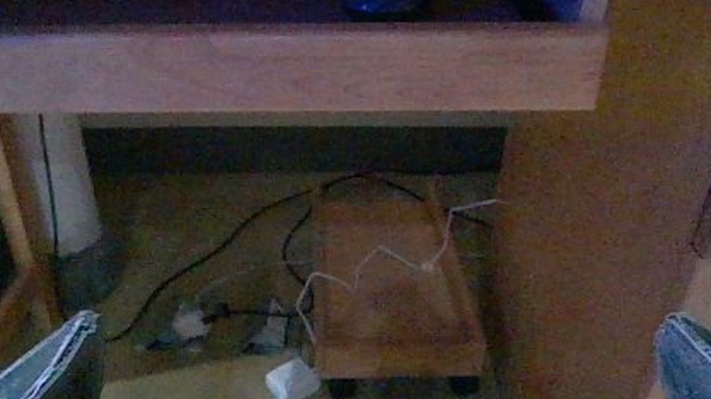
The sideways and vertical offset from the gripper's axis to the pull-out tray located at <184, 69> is 8.3 cm left and 6.2 cm down.
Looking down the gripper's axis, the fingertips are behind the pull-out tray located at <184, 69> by 28.1 cm.
